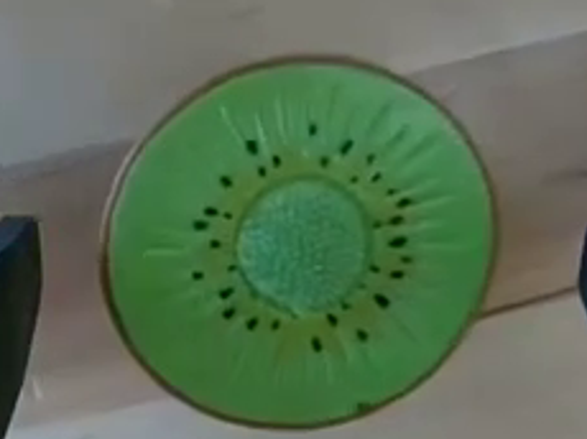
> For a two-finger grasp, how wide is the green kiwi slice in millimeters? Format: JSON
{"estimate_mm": 49}
